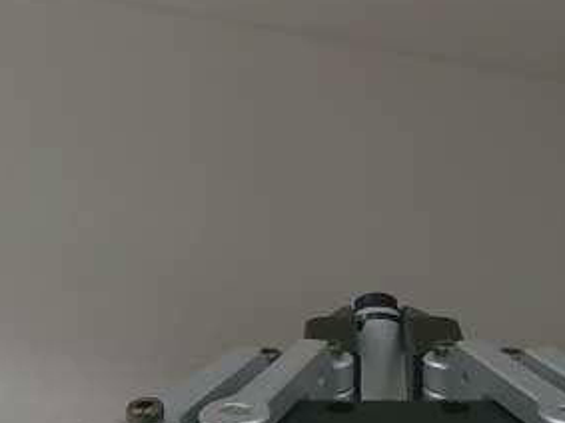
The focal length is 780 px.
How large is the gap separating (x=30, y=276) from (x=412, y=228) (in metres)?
0.19

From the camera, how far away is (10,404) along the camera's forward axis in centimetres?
39.1

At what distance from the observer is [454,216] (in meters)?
0.37

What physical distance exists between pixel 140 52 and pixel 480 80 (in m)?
0.17

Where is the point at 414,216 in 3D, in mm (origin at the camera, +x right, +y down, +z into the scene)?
(63, 2, 369)

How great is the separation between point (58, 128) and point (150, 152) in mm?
48

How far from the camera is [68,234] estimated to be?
389 millimetres

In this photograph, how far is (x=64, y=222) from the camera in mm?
389

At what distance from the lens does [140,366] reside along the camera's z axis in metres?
0.39

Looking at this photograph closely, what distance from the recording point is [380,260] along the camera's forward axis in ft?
1.22

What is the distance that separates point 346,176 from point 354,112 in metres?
0.03

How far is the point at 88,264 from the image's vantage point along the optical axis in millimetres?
387

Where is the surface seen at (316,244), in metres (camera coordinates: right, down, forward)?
(0.017, 0.015, 0.375)

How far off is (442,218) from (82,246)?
0.17 m

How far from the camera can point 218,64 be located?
0.38m

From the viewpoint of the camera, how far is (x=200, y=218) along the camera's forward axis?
38.1 cm

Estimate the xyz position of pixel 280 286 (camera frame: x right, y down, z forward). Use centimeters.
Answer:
(0.0, 3.5, 37.7)
